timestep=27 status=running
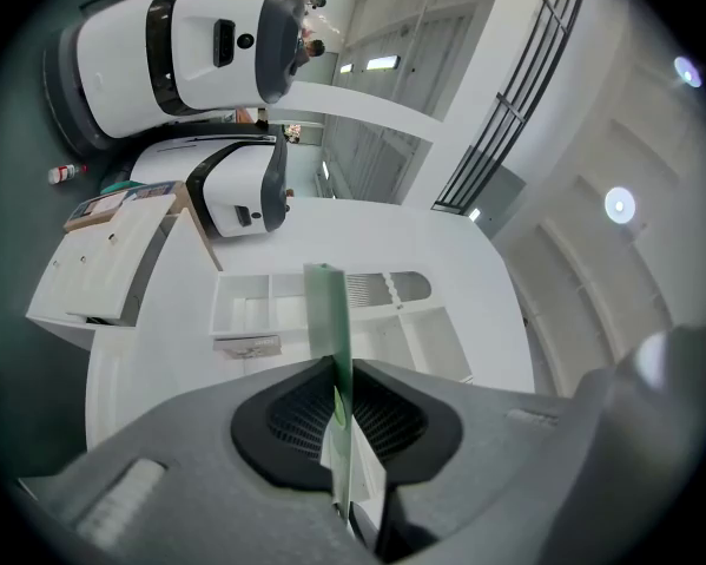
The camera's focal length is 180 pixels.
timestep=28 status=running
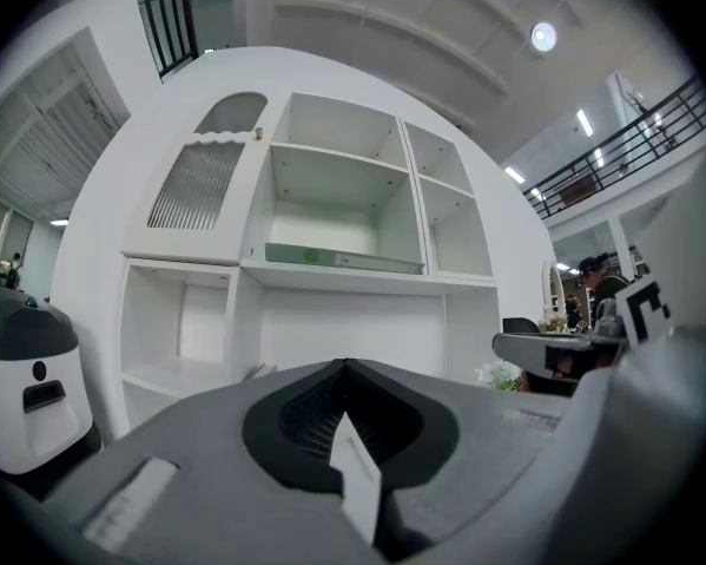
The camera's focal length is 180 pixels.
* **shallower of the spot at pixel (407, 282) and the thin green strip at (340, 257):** the thin green strip at (340, 257)
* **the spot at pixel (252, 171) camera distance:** 0.31 metres
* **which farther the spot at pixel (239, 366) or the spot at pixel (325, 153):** the spot at pixel (325, 153)
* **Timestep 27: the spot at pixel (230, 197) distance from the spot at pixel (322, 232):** 0.77 metres
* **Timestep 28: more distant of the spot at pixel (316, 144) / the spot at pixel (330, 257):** the spot at pixel (316, 144)
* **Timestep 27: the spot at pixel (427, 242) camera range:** 1.73 metres
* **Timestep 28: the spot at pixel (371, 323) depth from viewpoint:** 0.61 metres
